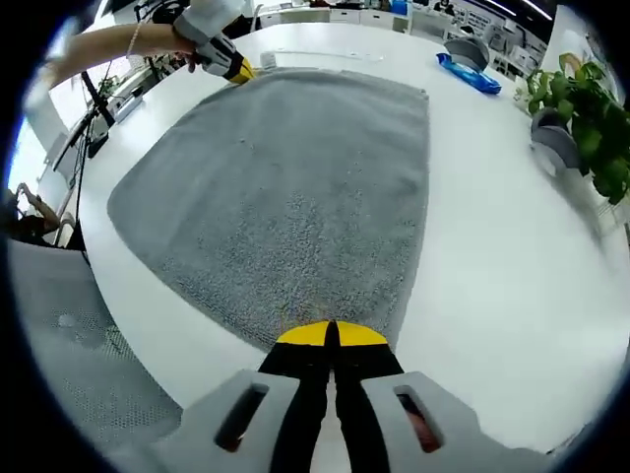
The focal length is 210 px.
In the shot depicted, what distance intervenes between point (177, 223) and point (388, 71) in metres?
0.40

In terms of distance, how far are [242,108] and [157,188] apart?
14.6 centimetres

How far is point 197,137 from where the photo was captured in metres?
0.21

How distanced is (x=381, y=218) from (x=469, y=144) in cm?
17.2

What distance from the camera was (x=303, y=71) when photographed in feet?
0.85

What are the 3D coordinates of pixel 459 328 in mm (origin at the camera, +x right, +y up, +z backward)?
(95, -69, -114)

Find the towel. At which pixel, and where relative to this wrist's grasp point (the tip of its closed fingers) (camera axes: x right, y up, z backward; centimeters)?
[295, 187], offset (-3.5, 9.0, -3.5)

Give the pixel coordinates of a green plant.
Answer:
(586, 118)

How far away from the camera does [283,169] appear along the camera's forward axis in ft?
0.56

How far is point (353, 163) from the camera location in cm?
17.3

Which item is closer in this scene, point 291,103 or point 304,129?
point 304,129

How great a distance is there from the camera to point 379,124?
0.20 meters

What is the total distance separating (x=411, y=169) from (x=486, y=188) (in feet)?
0.30

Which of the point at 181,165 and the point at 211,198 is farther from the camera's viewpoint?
the point at 181,165

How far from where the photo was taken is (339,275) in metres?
0.13

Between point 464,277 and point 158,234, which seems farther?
point 158,234

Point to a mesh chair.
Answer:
[69,345]

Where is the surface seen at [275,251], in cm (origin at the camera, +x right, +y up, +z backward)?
(-3.5, -1.4, -14.1)

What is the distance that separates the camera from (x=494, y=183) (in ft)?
0.56

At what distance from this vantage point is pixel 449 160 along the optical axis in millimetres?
181
